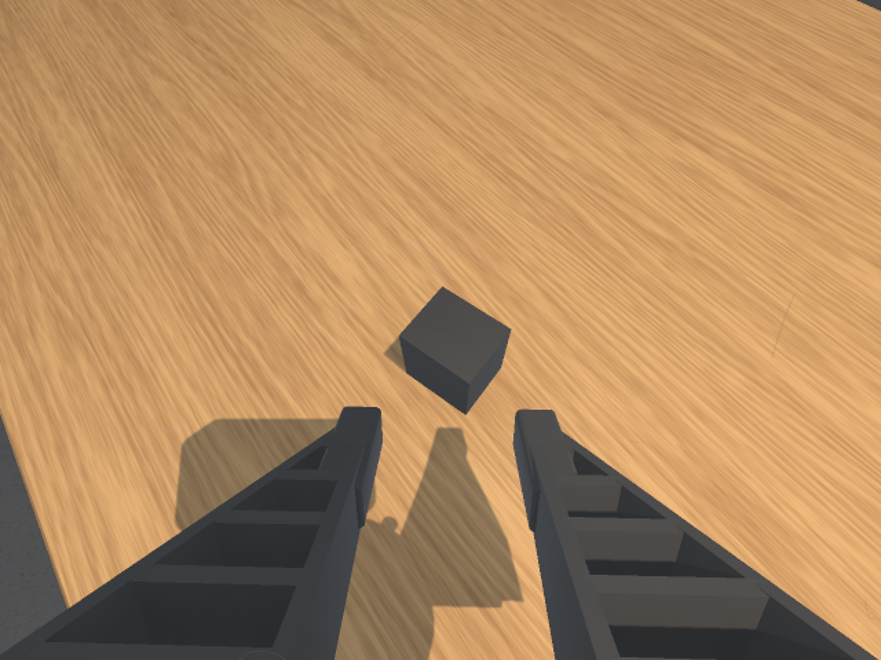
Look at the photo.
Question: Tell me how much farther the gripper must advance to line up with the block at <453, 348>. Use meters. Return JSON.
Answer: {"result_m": 0.053}

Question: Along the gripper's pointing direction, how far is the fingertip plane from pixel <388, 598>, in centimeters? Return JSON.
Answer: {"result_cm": 1.4}

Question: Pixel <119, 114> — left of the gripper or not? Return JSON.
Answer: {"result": true}

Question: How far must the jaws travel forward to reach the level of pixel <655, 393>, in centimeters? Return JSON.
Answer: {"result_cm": 7.3}

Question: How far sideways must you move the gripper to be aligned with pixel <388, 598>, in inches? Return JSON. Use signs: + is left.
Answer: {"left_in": 0.8}

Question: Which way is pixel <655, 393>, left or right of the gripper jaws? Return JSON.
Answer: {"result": "right"}

